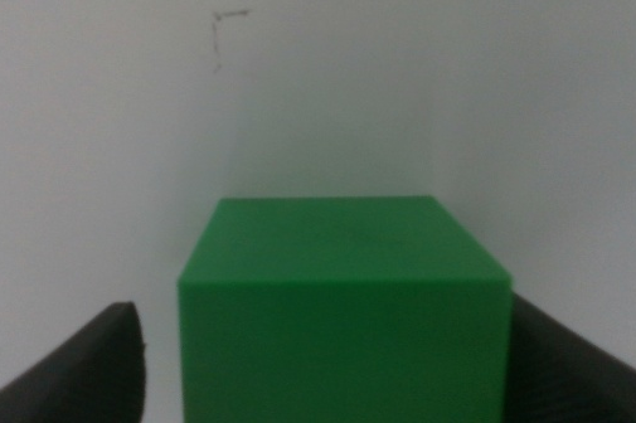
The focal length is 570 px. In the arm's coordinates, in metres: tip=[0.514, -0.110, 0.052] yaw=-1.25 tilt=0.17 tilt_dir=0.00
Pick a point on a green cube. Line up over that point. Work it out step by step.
Green cube: at (343, 304)
Where the gripper would land: (315, 344)
Offset right in the image ~ 0.003 m
Offset up in the image ~ 0.017 m
Image right, in the arm's axes = (cos(yaw), sin(yaw)) = (cos(-1.25), sin(-1.25)) = (0.315, -0.949)
Image up, in the arm's axes = (-sin(yaw), cos(yaw)) = (0.949, 0.315)
Move = offset right * image right + offset up * image up = 0.003 * (0.315, -0.949) + 0.017 * (0.949, 0.315) = (0.017, 0.003) m
Target = tip + move = (0.514, -0.110) + (0.017, 0.003) = (0.531, -0.107) m
Length of the move = sqrt(0.017**2 + 0.003**2) = 0.017 m
Lined up to begin with (within 0.02 m)? 0.017 < 0.02, so yes
